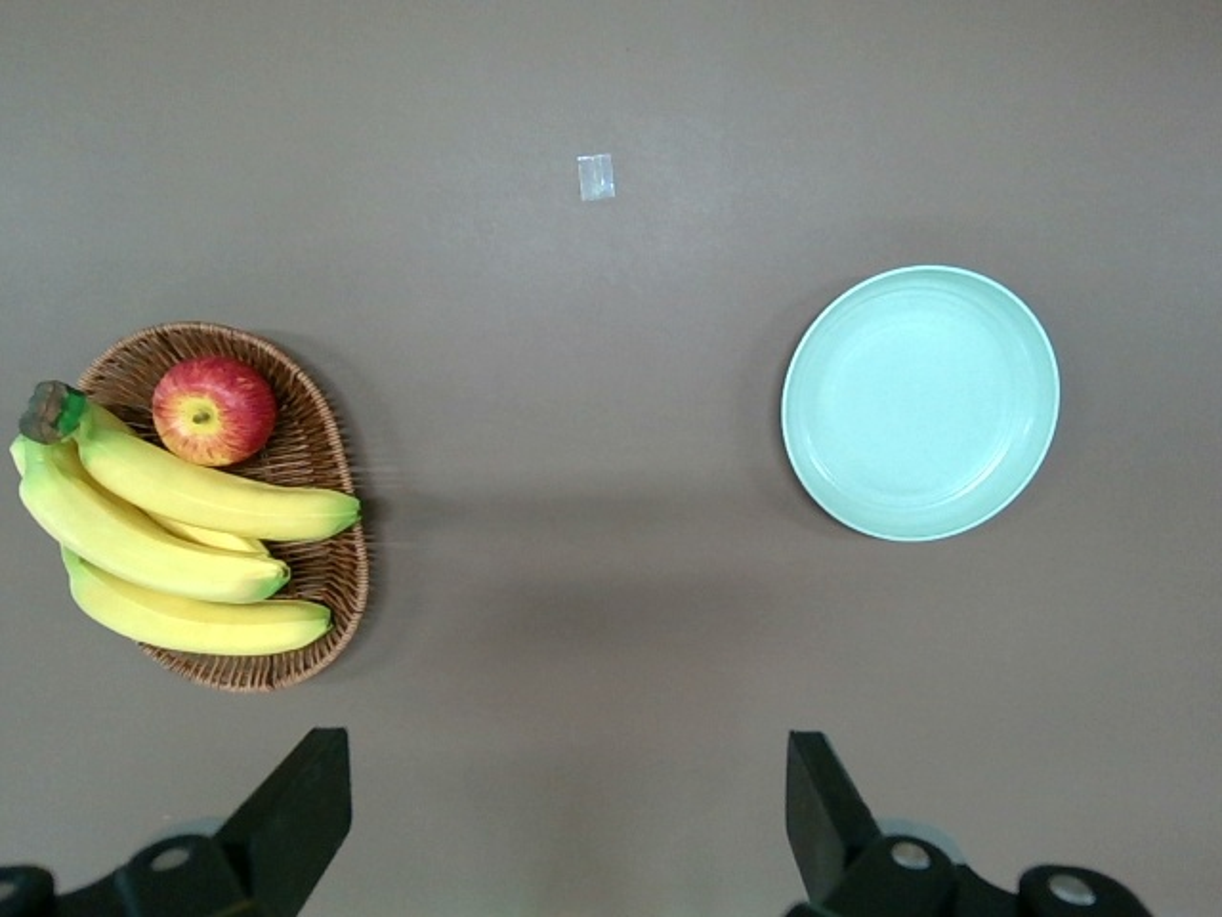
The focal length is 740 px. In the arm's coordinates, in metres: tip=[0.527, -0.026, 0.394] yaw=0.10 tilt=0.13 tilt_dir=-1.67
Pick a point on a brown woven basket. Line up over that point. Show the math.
Brown woven basket: at (302, 453)
Where the gripper would land: (616, 438)
Gap right in the picture ~ -0.230 m
Gap up in the picture ~ -0.005 m
Picture right, in the arm's axes = (cos(yaw), sin(yaw)) = (cos(0.10), sin(0.10)) = (0.995, 0.100)
Picture up, in the arm's axes = (-sin(yaw), cos(yaw)) = (-0.100, 0.995)
Move = gap right * picture right + gap up * picture up = -0.230 * (0.995, 0.100) + (-0.005) * (-0.100, 0.995) = (-0.228, -0.028) m
New position = tip + move = (0.527, -0.026) + (-0.228, -0.028) = (0.299, -0.054) m
Length of the move = sqrt((-0.228)**2 + (-0.028)**2) = 0.230 m
Already lined up (within 0.02 m)? 0.230 >= 0.02, so no
